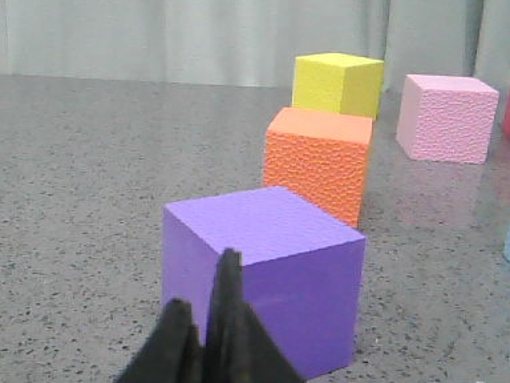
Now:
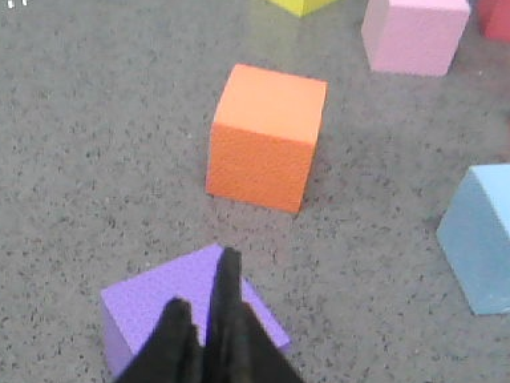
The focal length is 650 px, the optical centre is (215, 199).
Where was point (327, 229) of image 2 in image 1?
[387, 248]
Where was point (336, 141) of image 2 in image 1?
[385, 197]
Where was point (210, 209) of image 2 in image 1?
hidden
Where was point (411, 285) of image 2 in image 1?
[486, 286]
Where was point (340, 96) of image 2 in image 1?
[384, 172]
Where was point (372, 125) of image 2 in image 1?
[419, 188]
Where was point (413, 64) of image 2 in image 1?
[451, 151]
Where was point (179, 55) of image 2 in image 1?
[227, 146]
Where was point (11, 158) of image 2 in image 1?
[67, 197]
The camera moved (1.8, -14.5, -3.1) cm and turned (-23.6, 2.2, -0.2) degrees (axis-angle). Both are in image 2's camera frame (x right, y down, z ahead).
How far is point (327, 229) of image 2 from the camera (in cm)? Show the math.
Same point in image 1: (387, 248)
Lens distortion: small
With the camera's turn undone = (387, 248) rotated by (23.6, -2.2, 0.2) degrees = (369, -27)
Parallax in y = -27 - 229 = -256 px
Pixels from centre = -27 - 199 = -226 px
Depth = (focal length * move down - pixels from centre * move ahead) / parallax = (650 * (-14.5) - (-226) * (-3.1)) / (-256) = (-9425 - 700.6) / (-256) = -10125.6 / (-256) = 39.6 cm
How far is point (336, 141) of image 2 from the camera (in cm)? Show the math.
Same point in image 1: (385, 197)
Lens distortion: small
With the camera's turn undone = (385, 197) rotated by (23.6, -2.2, 0.2) degrees = (373, -85)
Parallax in y = -85 - 141 = -226 px
Pixels from centre = -85 - 199 = -284 px
Depth = (focal length * move down - pixels from centre * move ahead) / parallax = (650 * (-14.5) - (-284) * (-3.1)) / (-226) = (-9425 - 880.4) / (-226) = -10305.4 / (-226) = 45.6 cm
